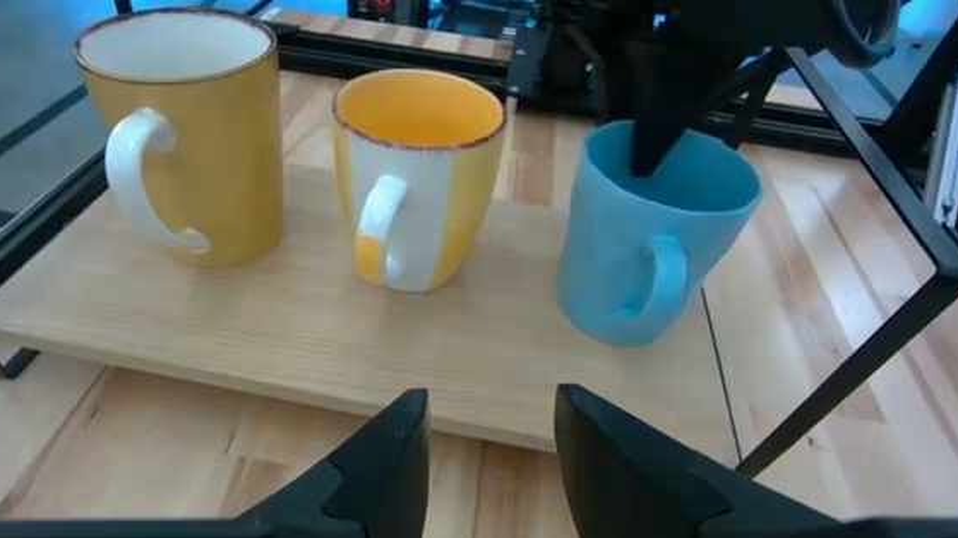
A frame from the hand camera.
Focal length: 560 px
**If fog creeps into the image from the bottom edge, which of the bright blue mug at 648,232 or the pale yellow mug at 194,137 is swallowed first?**
the bright blue mug

**Which of the bright blue mug at 648,232 or the pale yellow mug at 194,137 would a wiper moving upward from the image's bottom border reach sooner?**
the bright blue mug

**Always grabbing the rightmost remaining item in view, which of the pale yellow mug at 194,137 or the orange mug at 417,172 gets picked second?**
the pale yellow mug

**Seen from the camera, does reaching the orange mug at 417,172 from its left put the hand between the bright blue mug at 648,232 and the orange mug at 417,172?**
no

**If this photo were rotated 90 degrees clockwise, would the pale yellow mug at 194,137 be above or below the bright blue mug at 648,232?**
above

